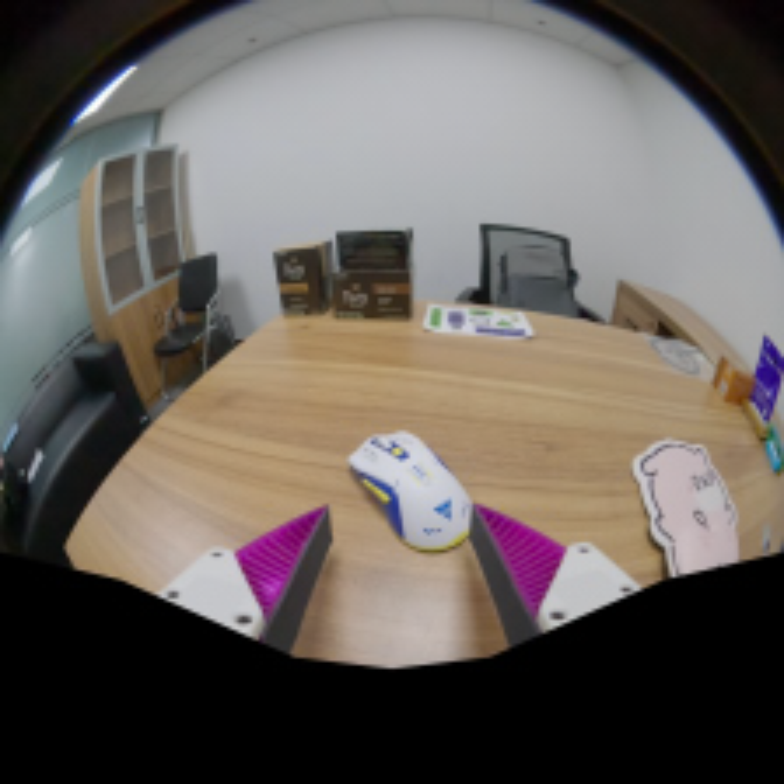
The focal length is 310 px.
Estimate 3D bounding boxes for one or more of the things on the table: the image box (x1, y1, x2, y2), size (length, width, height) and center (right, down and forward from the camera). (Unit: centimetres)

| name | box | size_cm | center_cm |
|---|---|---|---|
| white computer mouse | [350, 430, 472, 550] | [10.8, 5.6, 3.6] | [1.5, 7.7, 23.2] |

